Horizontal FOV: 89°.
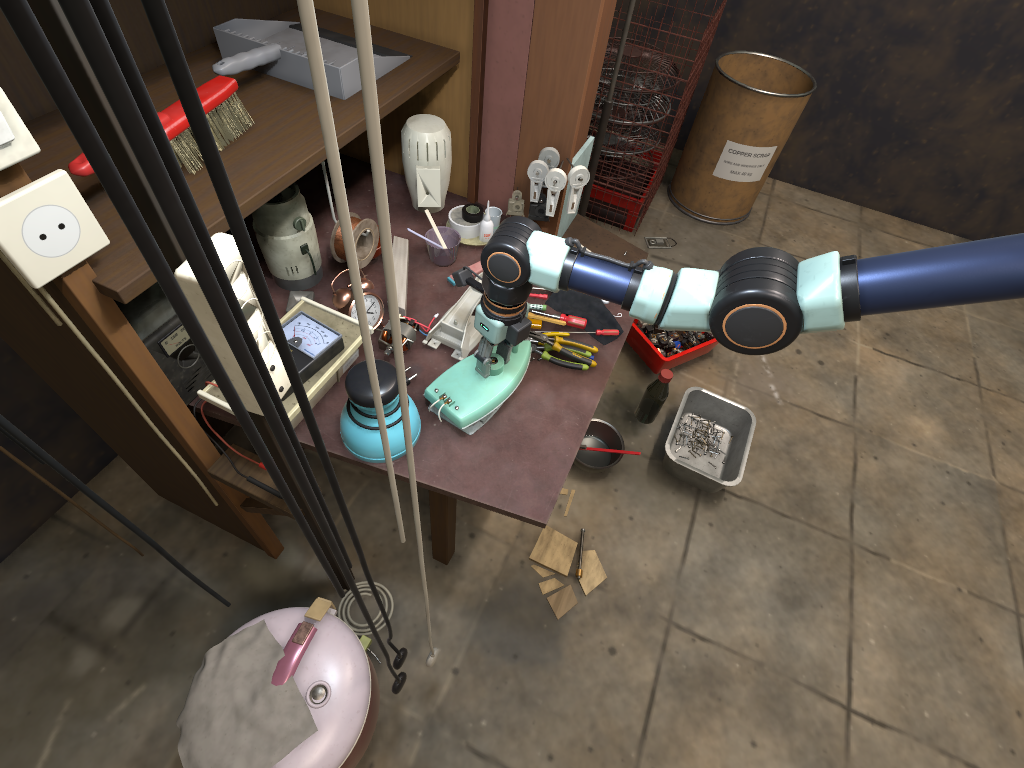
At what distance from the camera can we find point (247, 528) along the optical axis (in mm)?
1063

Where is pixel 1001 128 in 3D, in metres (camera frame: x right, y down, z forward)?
(1.881, -0.982, 2.001)

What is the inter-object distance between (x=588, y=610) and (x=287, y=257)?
97.8cm

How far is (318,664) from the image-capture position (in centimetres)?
83.8

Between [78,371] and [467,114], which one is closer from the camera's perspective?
[78,371]

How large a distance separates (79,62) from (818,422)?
5.834 feet

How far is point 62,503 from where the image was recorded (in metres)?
1.210

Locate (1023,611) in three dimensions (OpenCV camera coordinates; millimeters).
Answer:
(1268, 564, 1291)

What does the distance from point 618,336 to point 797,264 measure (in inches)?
17.62

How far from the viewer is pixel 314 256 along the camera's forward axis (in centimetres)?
98.6

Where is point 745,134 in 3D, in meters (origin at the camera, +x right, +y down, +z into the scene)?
(0.846, -0.904, 1.886)

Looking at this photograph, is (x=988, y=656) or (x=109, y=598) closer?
(x=109, y=598)

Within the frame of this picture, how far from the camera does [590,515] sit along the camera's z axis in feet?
4.366

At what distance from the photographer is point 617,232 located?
2079 mm

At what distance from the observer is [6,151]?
422mm

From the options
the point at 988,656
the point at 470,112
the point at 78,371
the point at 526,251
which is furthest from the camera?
the point at 988,656

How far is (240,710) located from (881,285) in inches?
39.85

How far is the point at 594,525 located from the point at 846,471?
77.8 centimetres

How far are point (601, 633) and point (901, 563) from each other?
0.824 m

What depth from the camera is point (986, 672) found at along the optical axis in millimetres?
1194

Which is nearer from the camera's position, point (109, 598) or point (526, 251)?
point (526, 251)

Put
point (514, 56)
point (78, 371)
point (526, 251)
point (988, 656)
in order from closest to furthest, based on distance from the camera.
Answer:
point (526, 251) < point (78, 371) < point (514, 56) < point (988, 656)

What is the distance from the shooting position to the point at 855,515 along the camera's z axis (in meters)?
1.408
